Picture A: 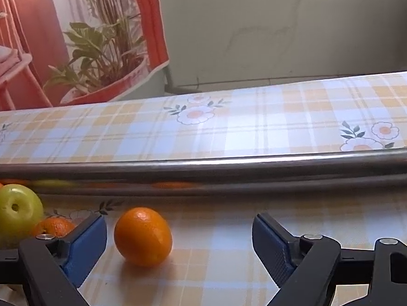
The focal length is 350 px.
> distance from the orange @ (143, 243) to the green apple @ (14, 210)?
108 mm
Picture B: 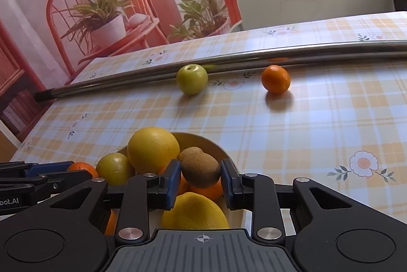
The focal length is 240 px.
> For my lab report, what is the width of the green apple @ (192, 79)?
47 mm
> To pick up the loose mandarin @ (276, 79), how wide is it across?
40 mm
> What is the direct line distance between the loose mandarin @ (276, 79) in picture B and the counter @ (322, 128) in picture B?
87 mm
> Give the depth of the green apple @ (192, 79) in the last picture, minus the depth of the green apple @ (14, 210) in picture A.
104 mm
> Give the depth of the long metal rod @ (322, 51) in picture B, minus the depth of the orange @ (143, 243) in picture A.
94 mm
